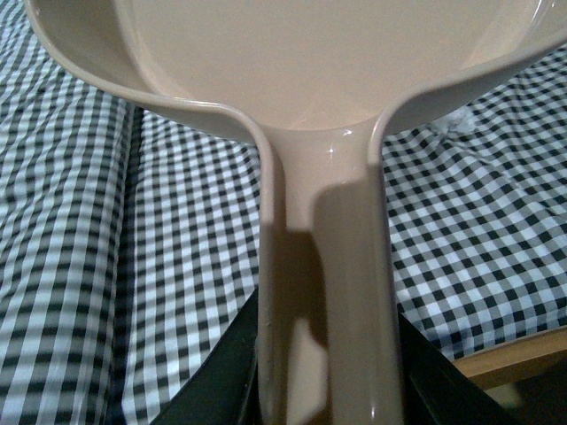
Prompt: I want to know how far the surface at <334, 226> is from the camera.
Response: approximately 9.5 centimeters

Prompt: Camera distance of the surface at <435, 171>?
Response: approximately 43.9 centimeters

Prompt: How far back from the lens is the surface at <539, 104>?
Response: approximately 48.9 centimeters

Prompt: Please estimate how far the surface at <82, 400> lies from the surface at <435, 171>.
Response: approximately 43.1 centimeters

Prompt: What distance is the surface at <304, 369> from the camera at?
Response: approximately 8.1 centimeters

